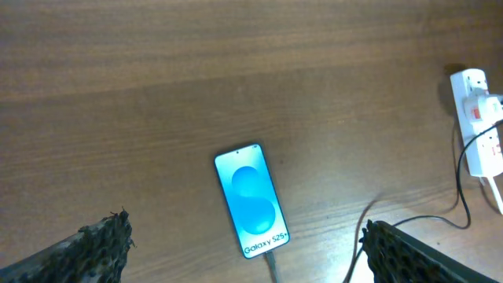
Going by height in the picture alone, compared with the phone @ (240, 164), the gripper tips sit lower.
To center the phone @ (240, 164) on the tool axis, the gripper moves 17 mm to the left and 123 mm down.
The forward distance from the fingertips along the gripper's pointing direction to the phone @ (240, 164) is 251 mm.
